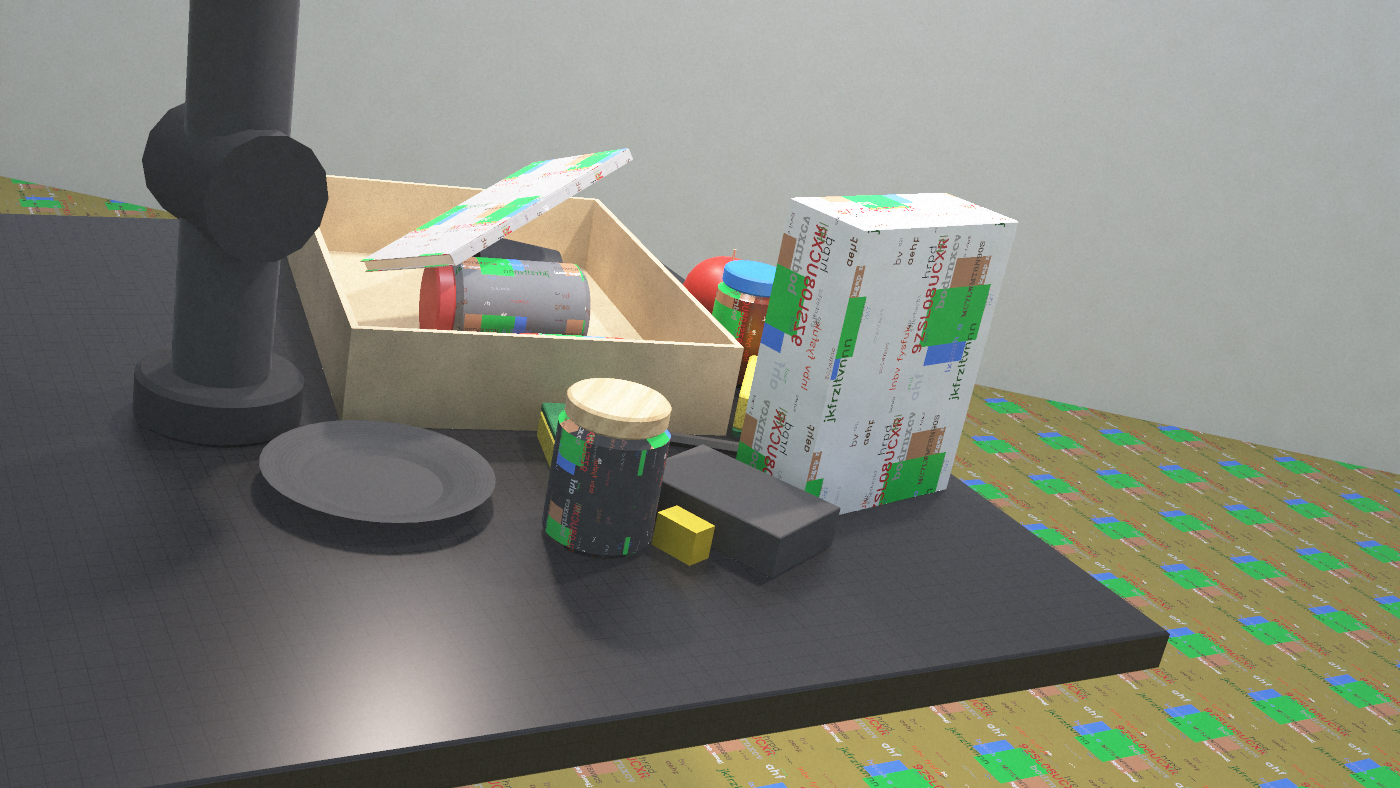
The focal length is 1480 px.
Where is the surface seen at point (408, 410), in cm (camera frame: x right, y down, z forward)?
(-21.1, 1.2, 107.2)

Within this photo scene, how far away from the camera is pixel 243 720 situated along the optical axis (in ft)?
2.38

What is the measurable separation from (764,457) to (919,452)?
128 mm

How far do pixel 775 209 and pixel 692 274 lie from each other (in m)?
2.22

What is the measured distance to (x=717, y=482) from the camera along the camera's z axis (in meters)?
1.01

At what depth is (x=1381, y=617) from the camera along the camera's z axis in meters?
2.81

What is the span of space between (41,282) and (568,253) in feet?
1.63

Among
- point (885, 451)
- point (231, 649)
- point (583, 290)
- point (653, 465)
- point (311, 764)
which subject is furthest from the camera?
point (583, 290)

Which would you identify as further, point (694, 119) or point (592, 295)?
point (694, 119)

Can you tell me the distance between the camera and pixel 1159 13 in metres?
3.30

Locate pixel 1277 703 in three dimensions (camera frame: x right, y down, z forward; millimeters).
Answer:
(944, 506, 2422)

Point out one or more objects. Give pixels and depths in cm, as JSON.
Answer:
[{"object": "book", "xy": [495, 212], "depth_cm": 121.9}, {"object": "block", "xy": [683, 535], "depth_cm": 95.9}]

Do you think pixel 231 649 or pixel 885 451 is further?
pixel 885 451

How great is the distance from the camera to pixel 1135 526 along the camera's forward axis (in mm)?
3000

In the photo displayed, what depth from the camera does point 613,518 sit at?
930 mm

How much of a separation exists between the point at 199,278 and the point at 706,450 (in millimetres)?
364

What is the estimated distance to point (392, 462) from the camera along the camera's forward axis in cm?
101.1

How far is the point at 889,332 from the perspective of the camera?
102.7 cm
